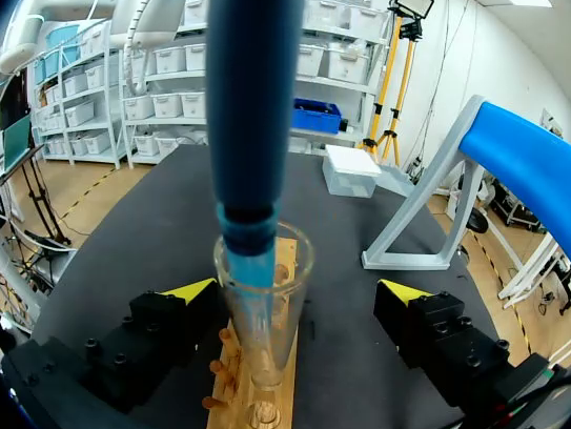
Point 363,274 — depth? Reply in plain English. The depth is 1.0 ft.
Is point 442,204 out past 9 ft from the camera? No
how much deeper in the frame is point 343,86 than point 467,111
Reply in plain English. Roughly 4.0 ft farther from the camera.
